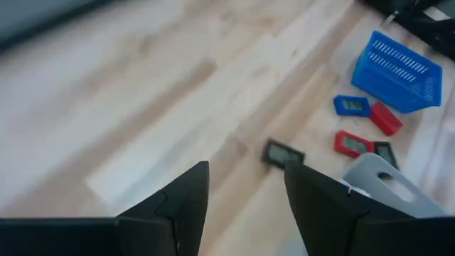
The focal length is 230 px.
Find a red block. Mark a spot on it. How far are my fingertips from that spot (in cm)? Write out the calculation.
Where the fingertips would meet: pixel (250, 170), depth ≈ 11.0 cm
Red block: pixel (382, 117), depth ≈ 42.2 cm
Forward = object depth - fingertip depth = 42.2 - 11.0 = 31.2 cm
Right of the fingertips ≈ 27.4 cm
Down from the fingertips ≈ -4.2 cm
Straight-line distance = √(forward² + right² + down²) = √(31.2² + 27.4² + (-4.2)²) = 41.7 cm
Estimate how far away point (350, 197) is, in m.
0.068
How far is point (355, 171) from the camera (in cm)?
32.3
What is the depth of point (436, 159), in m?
0.427
